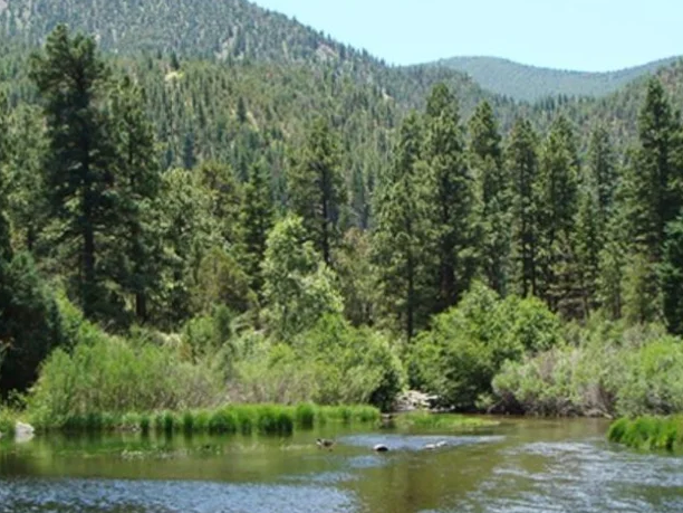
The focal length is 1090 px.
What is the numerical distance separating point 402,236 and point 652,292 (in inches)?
686

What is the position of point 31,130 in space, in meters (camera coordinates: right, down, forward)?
(-20.47, -8.34, 71.23)

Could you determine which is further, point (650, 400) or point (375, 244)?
point (375, 244)

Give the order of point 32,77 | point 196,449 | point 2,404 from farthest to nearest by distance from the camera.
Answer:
point 32,77
point 2,404
point 196,449

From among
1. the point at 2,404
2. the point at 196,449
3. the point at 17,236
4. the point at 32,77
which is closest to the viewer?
the point at 196,449

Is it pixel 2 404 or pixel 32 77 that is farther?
pixel 32 77

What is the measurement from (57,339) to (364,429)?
47.2ft

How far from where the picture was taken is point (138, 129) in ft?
211

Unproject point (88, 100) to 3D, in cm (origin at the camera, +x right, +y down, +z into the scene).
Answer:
(-1361, -841, 5814)

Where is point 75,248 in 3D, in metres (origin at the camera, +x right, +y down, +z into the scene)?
(-14.65, -0.43, 59.31)

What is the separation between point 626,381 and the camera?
5061 cm

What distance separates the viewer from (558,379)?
55.1 m

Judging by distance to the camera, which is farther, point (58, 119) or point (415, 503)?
point (58, 119)

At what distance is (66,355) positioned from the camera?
43.4 meters

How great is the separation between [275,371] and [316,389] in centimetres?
280

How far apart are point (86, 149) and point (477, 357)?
24.1 metres

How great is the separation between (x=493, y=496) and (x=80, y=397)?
22045 mm

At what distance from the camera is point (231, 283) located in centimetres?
7398

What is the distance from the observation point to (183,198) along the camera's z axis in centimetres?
7777

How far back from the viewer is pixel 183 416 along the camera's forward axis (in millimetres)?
44151

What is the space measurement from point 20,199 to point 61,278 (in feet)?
26.7

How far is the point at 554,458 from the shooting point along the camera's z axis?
3525cm

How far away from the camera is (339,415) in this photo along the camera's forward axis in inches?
2005
